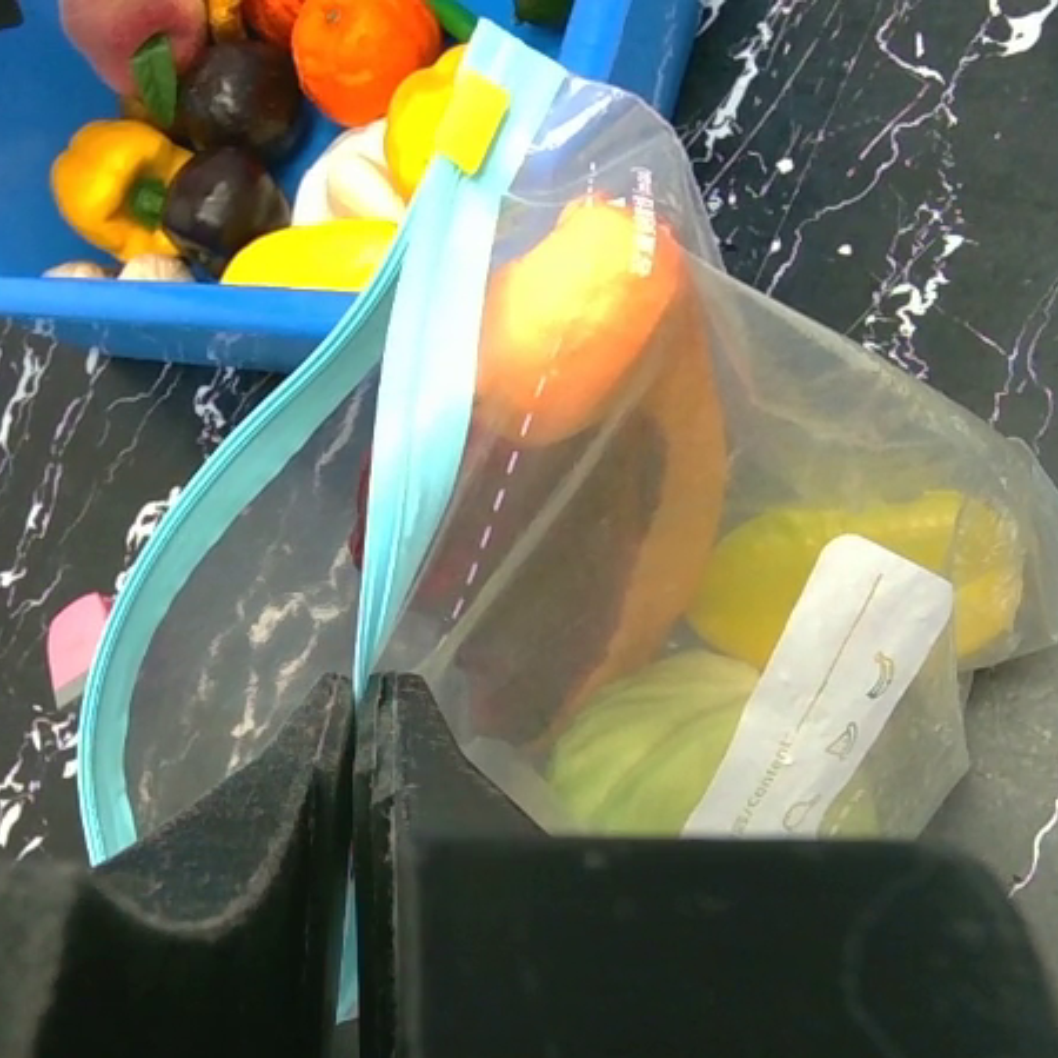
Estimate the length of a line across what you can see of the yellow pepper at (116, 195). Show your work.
Actual size ≈ 6.8 cm
Edge pixels: (109, 253), (126, 120)
Apparent size = √((126 - 109)² + (253 - 120)²) = 134 px
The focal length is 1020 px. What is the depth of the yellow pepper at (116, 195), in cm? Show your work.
Depth = focal length · actual size / apparent size = 1020 · 6.8 / 134 = 51.8 cm
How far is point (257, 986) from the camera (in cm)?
6.6
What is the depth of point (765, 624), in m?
0.22
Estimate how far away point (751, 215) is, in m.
0.41
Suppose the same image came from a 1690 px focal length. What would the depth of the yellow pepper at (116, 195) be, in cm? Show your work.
Depth = focal length · actual size / apparent size = 1690 · 6.8 / 134 = 85.8 cm
